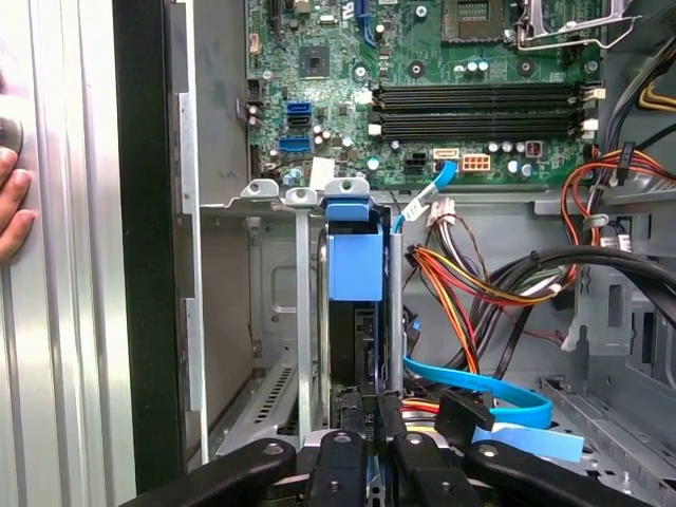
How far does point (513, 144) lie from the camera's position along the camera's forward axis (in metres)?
0.286

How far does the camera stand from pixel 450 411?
130 mm

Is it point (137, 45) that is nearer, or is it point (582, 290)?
point (137, 45)

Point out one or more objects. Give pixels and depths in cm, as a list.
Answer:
- disk (354, 318): 17.0 cm

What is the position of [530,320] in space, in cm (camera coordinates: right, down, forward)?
(14.6, 4.7, 31.5)

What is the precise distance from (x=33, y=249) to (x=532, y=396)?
37.3 centimetres

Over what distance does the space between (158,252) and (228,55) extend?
169 mm

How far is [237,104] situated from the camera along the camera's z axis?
11.03 inches

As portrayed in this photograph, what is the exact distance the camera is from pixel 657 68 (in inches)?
10.48

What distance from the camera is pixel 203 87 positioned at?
225mm

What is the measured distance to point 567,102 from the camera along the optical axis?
0.280 metres

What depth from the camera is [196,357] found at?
0.530 feet

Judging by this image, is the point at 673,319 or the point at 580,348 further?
the point at 580,348

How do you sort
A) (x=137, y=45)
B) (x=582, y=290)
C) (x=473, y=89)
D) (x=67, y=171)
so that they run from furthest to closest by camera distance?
(x=67, y=171) → (x=473, y=89) → (x=582, y=290) → (x=137, y=45)

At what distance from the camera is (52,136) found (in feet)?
1.083

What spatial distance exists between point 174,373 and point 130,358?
1.8 centimetres

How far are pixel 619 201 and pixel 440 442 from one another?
0.718 feet

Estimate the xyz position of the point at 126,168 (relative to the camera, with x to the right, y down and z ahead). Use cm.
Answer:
(-7.7, -3.3, 15.0)
